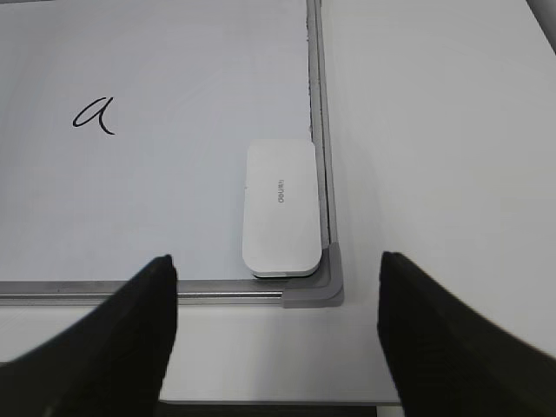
Looking through the wrist camera, the vertical separation between the gripper's forward line and the grey corner cap @ column 326, row 291 is 129 mm down.
Measured from the fingertips, the eraser @ column 280, row 203 is 225 mm away.
Along where the gripper points, the separation between its tips and the grey corner cap @ column 326, row 291 is 162 mm.
The arm's lateral step to align the jaws with the grey corner cap @ column 326, row 291 is 41 mm to the right.
